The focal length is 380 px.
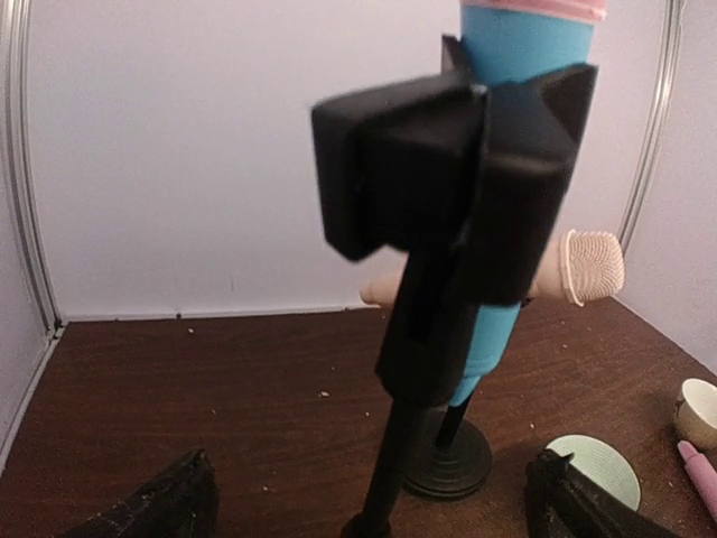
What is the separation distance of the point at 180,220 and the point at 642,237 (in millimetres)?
981

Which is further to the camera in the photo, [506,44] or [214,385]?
[214,385]

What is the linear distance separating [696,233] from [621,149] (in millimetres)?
259

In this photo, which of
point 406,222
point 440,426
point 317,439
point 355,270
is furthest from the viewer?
point 355,270

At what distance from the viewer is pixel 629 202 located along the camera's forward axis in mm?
770

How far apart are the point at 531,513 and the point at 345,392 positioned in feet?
1.165

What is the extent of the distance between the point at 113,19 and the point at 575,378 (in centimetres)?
81.3

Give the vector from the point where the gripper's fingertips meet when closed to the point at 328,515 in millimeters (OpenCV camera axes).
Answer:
(-35, 148, 188)

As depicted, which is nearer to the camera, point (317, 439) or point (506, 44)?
point (506, 44)

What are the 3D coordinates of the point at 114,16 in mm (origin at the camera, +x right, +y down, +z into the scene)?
(-324, -338, 325)

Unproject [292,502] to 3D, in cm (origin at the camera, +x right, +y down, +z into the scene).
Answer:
(-6.6, 19.4, 28.7)

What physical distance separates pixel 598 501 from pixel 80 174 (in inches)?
23.01

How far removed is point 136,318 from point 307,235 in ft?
0.952

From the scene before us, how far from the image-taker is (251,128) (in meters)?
0.458

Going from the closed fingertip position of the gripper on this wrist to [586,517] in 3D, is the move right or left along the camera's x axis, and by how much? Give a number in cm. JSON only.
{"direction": "right", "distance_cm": 4.6}

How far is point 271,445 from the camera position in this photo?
34.1cm

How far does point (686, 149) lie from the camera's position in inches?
24.38

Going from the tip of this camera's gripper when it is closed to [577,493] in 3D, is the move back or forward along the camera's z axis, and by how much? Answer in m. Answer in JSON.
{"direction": "back", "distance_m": 0.026}

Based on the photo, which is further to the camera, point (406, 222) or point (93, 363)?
point (93, 363)

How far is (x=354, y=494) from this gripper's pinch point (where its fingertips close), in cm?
25.3

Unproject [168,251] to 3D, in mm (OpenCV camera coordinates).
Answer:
(-285, -41, 488)

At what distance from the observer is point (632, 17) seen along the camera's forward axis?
54.8cm

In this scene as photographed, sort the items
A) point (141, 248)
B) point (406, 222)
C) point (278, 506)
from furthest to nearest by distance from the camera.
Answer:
point (141, 248), point (278, 506), point (406, 222)

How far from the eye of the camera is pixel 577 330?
628 millimetres

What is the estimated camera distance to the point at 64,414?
0.997 ft

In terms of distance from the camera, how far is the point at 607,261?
20.3 cm

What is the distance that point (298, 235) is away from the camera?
54.6 centimetres
